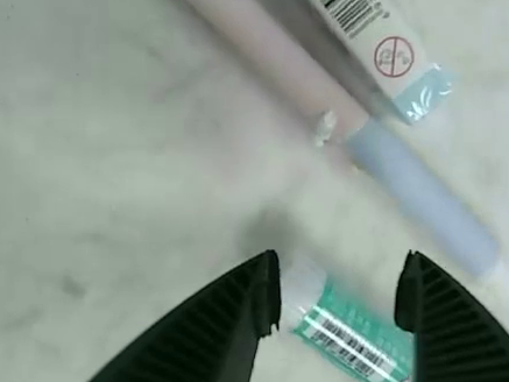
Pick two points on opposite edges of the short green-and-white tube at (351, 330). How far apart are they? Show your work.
True span ≈ 1.8 cm
Opposite edges: (331, 360), (367, 308)
Span in the image = √((367 − 331)² + (360 − 308)²) = 63 px
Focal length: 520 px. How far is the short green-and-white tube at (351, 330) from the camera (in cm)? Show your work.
Depth = focal length × true span ÷ span in the image = 520 × 1.8 ÷ 63 = 14.9 cm
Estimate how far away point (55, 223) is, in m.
0.15
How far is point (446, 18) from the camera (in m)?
0.14
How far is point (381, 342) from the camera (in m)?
0.15
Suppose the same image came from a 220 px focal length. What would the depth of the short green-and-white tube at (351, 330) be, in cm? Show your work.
Depth = focal length × true span ÷ span in the image = 220 × 1.8 ÷ 63 = 6.3 cm
